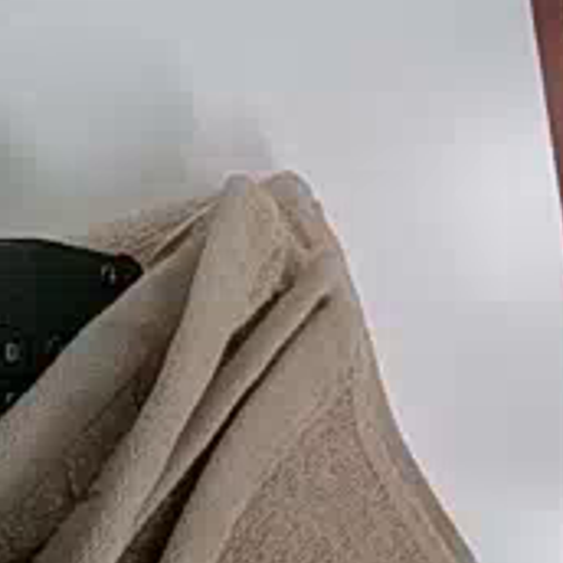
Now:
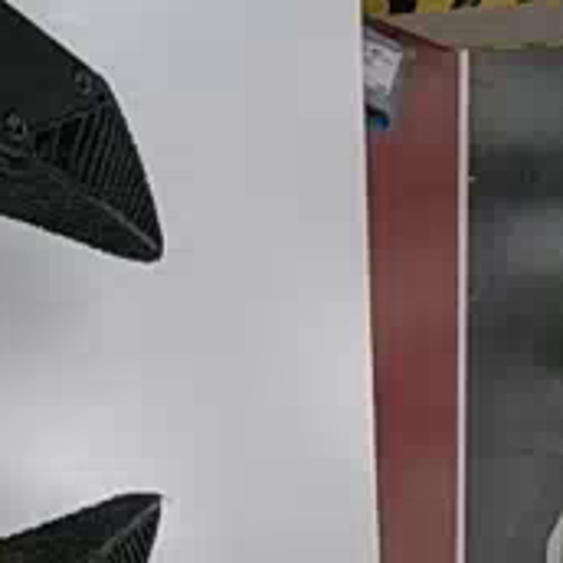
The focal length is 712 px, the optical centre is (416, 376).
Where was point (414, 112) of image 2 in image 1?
out of view
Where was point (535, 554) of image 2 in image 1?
out of view
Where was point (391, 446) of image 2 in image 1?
hidden
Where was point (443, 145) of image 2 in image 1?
out of view
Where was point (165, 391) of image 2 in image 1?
out of view
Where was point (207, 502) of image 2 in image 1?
[369, 44]
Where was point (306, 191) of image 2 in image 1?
out of view
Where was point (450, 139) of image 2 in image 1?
out of view
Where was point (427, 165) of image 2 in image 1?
out of view
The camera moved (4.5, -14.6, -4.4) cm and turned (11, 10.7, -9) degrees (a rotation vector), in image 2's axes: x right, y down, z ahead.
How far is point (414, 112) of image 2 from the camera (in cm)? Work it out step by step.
Match in image 1: out of view, so can't triangulate
Depth by eye ≈ 262.8 cm
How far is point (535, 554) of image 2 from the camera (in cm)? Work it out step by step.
Match in image 1: out of view, so can't triangulate
Depth by eye ≈ 502.4 cm
